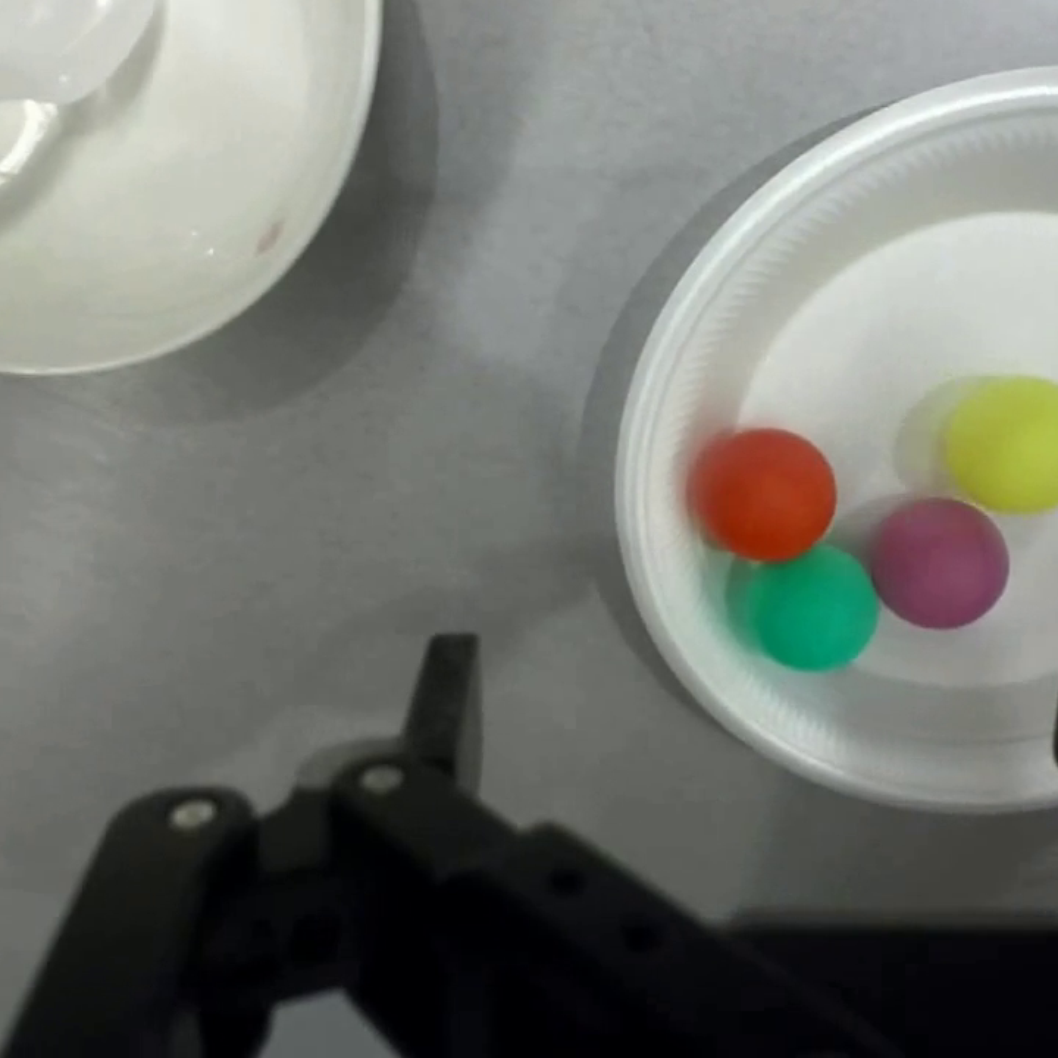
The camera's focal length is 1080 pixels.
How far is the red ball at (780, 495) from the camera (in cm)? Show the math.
Real size ≈ 4.3 cm
Edge pixels: (686, 495), (836, 495)
Size in pixels = 836 − 686 = 150 px
Distance = focal length × real size ÷ size in pixels = 1080 × 4.3 ÷ 150 = 31.0 cm
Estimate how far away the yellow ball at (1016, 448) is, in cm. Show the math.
Real size ≈ 4.0 cm
Edge pixels: (1016, 375), (1016, 515)
Size in pixels = 515 − 375 = 140 px
Distance = focal length × real size ÷ size in pixels = 1080 × 4.0 ÷ 140 = 30.9 cm
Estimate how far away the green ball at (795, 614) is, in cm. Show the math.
Real size ≈ 4.6 cm
Edge pixels: (733, 629), (876, 595)
Size in pixels = √((876 − 733)² + (629 − 595)²) = 147 px
Distance = focal length × real size ÷ size in pixels = 1080 × 4.6 ÷ 147 = 33.8 cm
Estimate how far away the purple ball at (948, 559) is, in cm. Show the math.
Real size ≈ 3.8 cm
Edge pixels: (875, 586), (1004, 540)
Size in pixels = √((1004 − 875)² + (586 − 540)²) = 137 px
Distance = focal length × real size ÷ size in pixels = 1080 × 3.8 ÷ 137 = 30.0 cm
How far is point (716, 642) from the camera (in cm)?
34.1
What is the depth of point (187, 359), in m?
0.337
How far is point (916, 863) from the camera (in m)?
0.398
